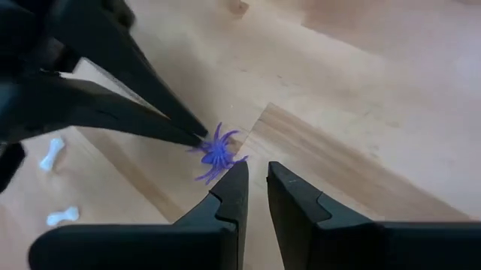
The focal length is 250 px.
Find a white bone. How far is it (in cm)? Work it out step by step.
Location: (57, 143)
Edge pixels: (44, 170), (60, 138)
Size in pixels = √((60 - 44)² + (170 - 138)²) = 36 px
Physical size ≈ 2.7 cm
Distance = focal length × physical size / size in pixels = 250 × 2.7 / 36 = 18.8 cm
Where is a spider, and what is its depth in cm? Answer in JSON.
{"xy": [218, 157], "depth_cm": 13.3}
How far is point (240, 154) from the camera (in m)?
0.130
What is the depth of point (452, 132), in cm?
9.9
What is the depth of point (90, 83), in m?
0.124
